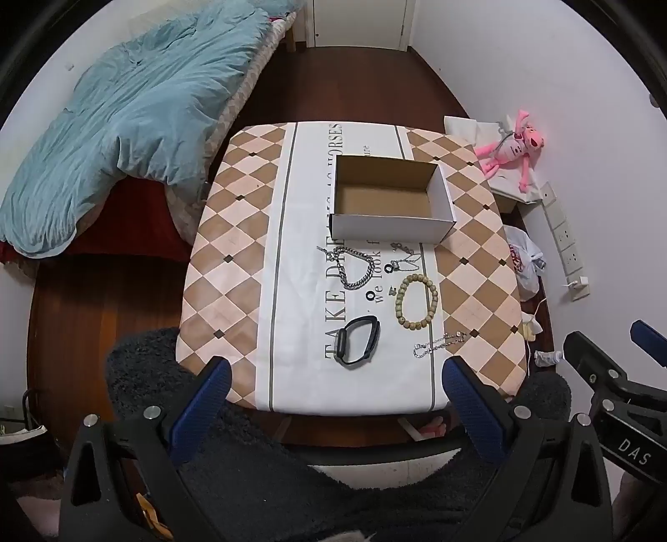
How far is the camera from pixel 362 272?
0.377 m

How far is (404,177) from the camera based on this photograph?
404 mm

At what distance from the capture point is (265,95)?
1.244 metres

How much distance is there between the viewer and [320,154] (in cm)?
45.9

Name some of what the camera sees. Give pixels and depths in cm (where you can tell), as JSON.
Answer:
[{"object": "wooden bead bracelet", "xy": [417, 302]}, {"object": "thick silver chain", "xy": [359, 267]}, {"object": "black smartwatch", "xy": [357, 342], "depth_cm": 34.2}, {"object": "thin silver bracelet", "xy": [440, 344]}, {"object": "checked cloth", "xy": [234, 250], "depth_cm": 38.6}, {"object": "thin necklace", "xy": [407, 259]}]

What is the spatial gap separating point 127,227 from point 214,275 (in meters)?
0.421

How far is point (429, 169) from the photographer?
14.96 inches

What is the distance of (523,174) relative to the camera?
28.58 inches

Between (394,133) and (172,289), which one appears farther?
(172,289)

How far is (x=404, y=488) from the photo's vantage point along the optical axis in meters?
0.262

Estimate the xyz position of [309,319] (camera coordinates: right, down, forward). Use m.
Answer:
(-0.035, 0.051, 0.352)

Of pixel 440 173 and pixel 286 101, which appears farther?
pixel 286 101

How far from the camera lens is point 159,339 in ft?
1.062

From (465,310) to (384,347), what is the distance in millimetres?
142

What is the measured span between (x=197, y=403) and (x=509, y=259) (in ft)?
1.603

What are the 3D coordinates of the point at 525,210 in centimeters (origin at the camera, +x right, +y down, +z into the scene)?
(79.4, -30.4, 81.5)

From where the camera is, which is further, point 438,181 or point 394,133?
point 394,133

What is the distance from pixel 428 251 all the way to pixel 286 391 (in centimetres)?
30.0
